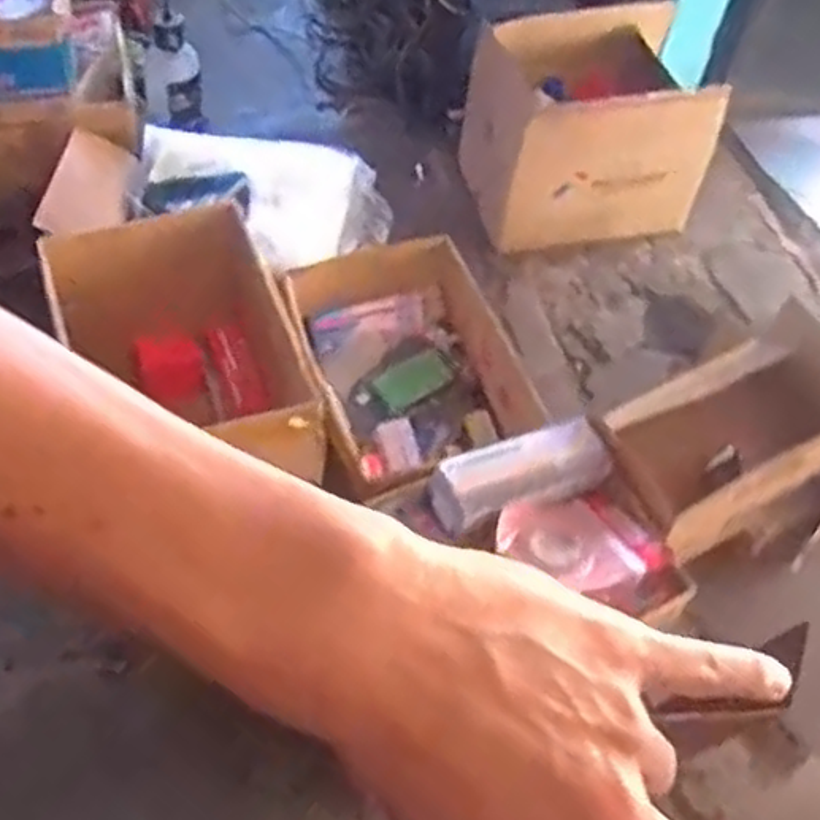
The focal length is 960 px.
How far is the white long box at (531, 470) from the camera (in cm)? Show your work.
Opposite edges: (431, 507), (605, 444)
Actual size: about 28.5 cm
Size in pixels = sqrt((605 - 431)^2 + (507 - 444)^2) = 185 px
Distance = focal length * actual size / size in pixels = 960 * 28.5 / 185 = 147.9 cm
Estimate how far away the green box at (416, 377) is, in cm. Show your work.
Opposite edges: (378, 399), (448, 357)
Actual size: about 15.4 cm
Size in pixels = sqrt((448 - 378)^2 + (399 - 357)^2) = 82 px
Distance = focal length * actual size / size in pixels = 960 * 15.4 / 82 = 180.3 cm
